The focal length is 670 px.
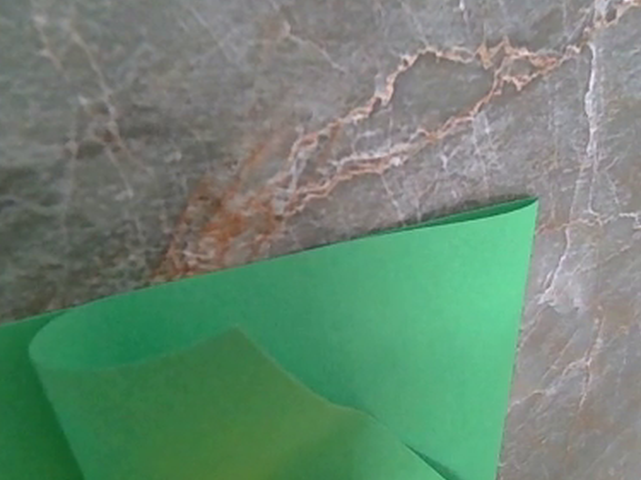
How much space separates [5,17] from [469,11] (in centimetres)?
5.0

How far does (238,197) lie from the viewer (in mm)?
67

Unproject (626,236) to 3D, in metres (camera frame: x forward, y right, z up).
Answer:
(0.118, 0.054, 0.001)

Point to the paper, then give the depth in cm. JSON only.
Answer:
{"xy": [296, 299], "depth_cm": 7.3}

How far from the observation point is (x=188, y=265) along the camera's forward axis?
6.6 centimetres

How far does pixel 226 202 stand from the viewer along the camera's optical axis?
6.6cm

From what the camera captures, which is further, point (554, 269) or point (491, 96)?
point (554, 269)

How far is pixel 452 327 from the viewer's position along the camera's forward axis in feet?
0.298

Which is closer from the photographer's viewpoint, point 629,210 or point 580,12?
point 580,12

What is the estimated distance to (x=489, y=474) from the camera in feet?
0.365

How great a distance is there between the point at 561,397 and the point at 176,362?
0.083 m

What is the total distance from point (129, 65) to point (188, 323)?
0.081 feet

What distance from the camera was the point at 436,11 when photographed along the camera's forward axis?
75 millimetres

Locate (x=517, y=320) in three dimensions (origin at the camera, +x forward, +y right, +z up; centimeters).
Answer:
(10.0, 3.0, -1.2)

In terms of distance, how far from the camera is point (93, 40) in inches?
2.13

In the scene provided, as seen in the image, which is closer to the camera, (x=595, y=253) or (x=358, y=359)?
(x=358, y=359)

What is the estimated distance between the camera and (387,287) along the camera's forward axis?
0.266ft

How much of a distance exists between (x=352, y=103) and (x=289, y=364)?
30 millimetres
